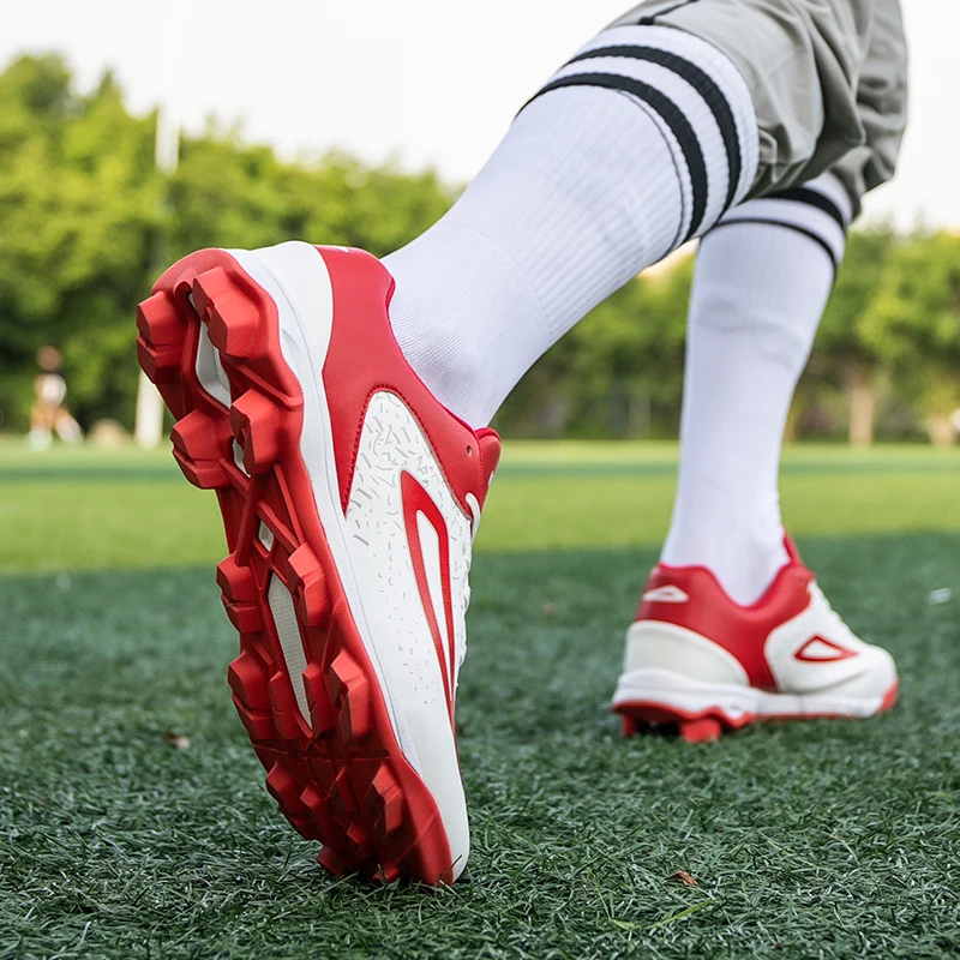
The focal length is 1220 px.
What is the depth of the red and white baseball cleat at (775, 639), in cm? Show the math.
Opposite edges: (612, 705), (895, 664)
Actual size: about 30.1 cm
Apparent size = sqrt((895 - 612)^2 + (705 - 664)^2) = 286 px
Distance from the camera = focal length * actual size / apparent size = 1220 * 30.1 / 286 = 128.4 cm
